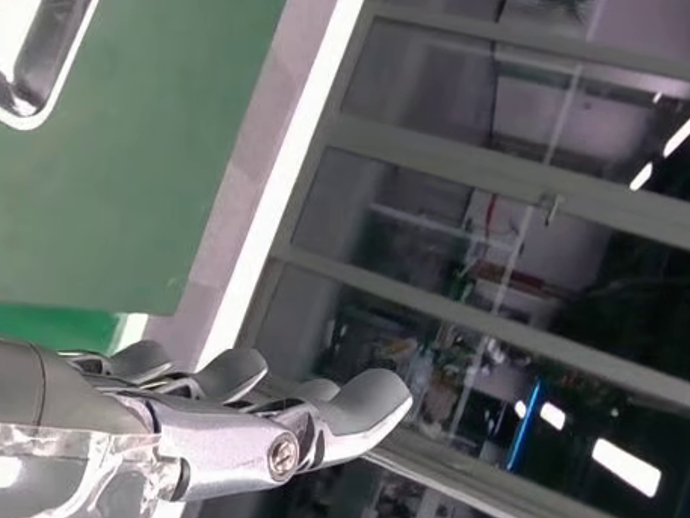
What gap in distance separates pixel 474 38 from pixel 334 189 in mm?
784

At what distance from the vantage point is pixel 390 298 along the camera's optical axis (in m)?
2.585

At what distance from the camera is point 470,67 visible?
2.634 m

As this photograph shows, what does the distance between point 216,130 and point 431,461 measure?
6.739 feet

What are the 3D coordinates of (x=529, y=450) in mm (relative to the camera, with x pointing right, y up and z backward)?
(646, -689, -2507)

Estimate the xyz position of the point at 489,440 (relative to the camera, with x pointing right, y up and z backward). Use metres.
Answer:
(0.517, -0.664, -2.536)

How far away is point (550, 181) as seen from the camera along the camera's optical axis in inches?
97.52

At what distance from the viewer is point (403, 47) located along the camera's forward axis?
264.6 cm

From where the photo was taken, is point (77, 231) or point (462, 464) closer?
point (77, 231)

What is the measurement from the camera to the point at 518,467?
8.221 ft

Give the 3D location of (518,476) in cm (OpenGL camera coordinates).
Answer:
(59.6, -76.6, -245.3)

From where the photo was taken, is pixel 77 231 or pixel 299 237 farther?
pixel 299 237

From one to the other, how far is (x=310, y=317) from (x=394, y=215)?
53.2 cm

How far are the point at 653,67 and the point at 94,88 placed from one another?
242.8 cm

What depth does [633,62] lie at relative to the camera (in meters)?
2.472

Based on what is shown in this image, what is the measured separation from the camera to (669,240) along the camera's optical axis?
236.8 centimetres

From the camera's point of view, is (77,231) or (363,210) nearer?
(77,231)

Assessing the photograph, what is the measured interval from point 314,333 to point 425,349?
16.94 inches

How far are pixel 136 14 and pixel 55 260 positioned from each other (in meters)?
0.199

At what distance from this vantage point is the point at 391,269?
264.1 centimetres

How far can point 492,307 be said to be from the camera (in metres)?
2.576
